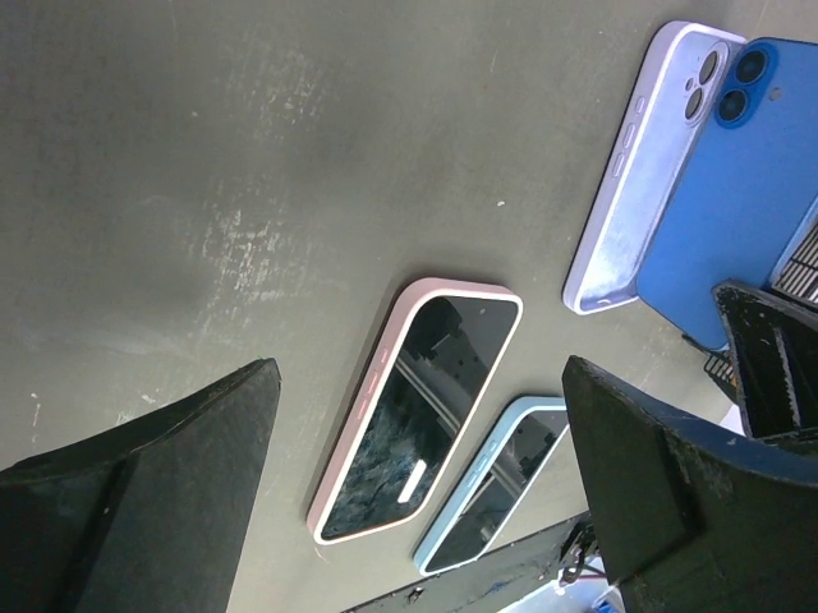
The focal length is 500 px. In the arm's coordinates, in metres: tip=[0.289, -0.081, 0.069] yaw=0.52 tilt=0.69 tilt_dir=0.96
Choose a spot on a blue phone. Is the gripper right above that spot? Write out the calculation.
Blue phone: pixel (520, 443)
Spot straight below the gripper: (329, 291)
Gap right in the image ≈ 0.119 m
Gap up in the image ≈ -0.163 m
Image right, in the arm's axes = (cos(yaw), sin(yaw)) = (cos(0.52), sin(0.52)) = (0.868, 0.497)
Image up, in the arm's axes = (-sin(yaw), cos(yaw)) = (-0.497, 0.868)
Move = gap right × image right + gap up × image up = 0.119 × (0.868, 0.497) + (-0.163) × (-0.497, 0.868) = (0.184, -0.082) m
Goal = tip + move = (0.289, -0.081) + (0.184, -0.082) = (0.473, -0.163) m
Distance to move = √(0.184² + (-0.082)²) = 0.201 m
Lined up (within 0.02 m)? 0.201 ≥ 0.02, so no
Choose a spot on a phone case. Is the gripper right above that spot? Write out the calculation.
Phone case: pixel (655, 141)
Spot straight below the gripper: (329, 291)
Gap right in the image ≈ 0.188 m
Gap up in the image ≈ 0.025 m
Image right, in the arm's axes = (cos(yaw), sin(yaw)) = (cos(0.52), sin(0.52)) = (0.868, 0.497)
Image up, in the arm's axes = (-sin(yaw), cos(yaw)) = (-0.497, 0.868)
Move = gap right × image right + gap up × image up = 0.188 × (0.868, 0.497) + 0.025 × (-0.497, 0.868) = (0.151, 0.115) m
Goal = tip + move = (0.289, -0.081) + (0.151, 0.115) = (0.440, 0.034) m
Distance to move = √(0.151² + 0.115²) = 0.190 m
Lined up (within 0.02 m)? 0.190 ≥ 0.02, so no
